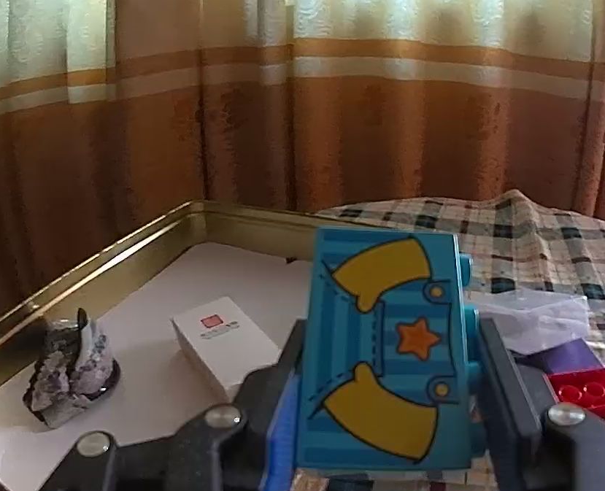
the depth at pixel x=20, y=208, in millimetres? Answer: 950mm
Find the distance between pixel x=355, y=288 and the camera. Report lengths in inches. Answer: 4.2in
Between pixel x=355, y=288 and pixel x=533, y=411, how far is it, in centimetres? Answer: 5.1cm
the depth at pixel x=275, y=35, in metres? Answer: 0.674m
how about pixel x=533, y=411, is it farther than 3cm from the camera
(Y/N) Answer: Y
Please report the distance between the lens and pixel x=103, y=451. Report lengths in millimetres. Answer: 74mm
